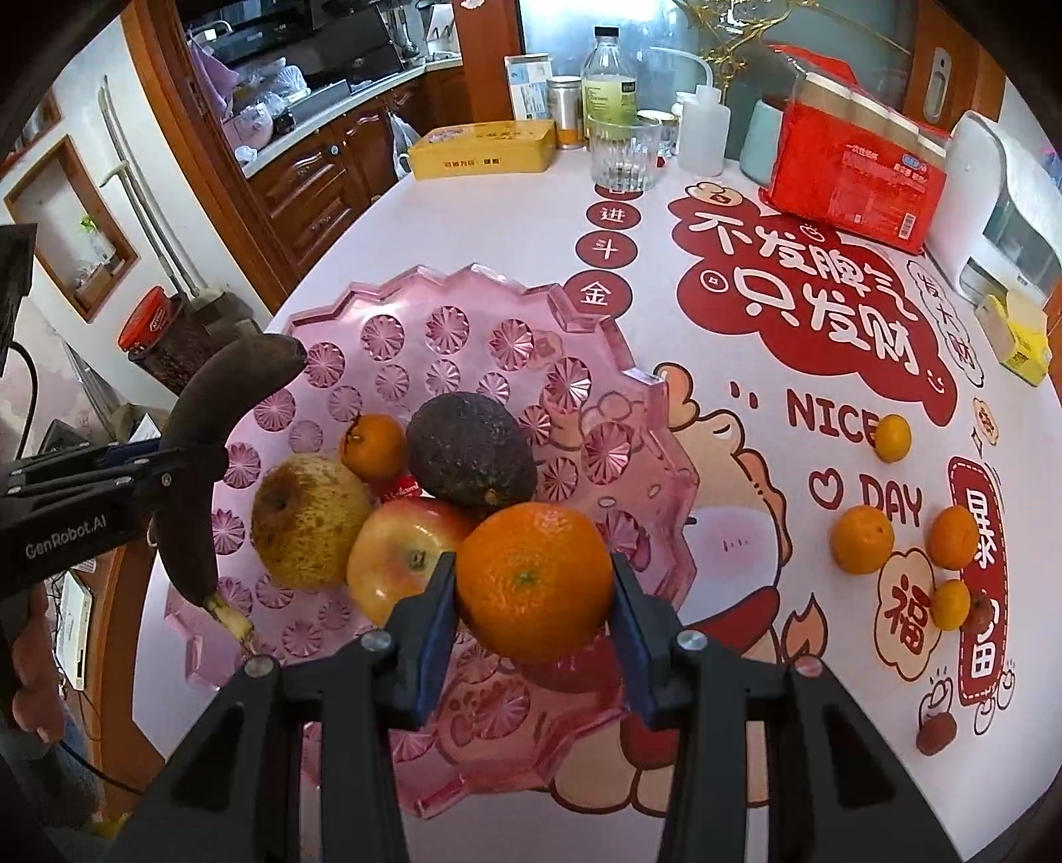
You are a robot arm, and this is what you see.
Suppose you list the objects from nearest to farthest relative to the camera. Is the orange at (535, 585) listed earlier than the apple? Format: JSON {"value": "yes"}
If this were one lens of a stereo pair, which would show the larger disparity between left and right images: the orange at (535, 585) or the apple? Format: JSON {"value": "the orange"}
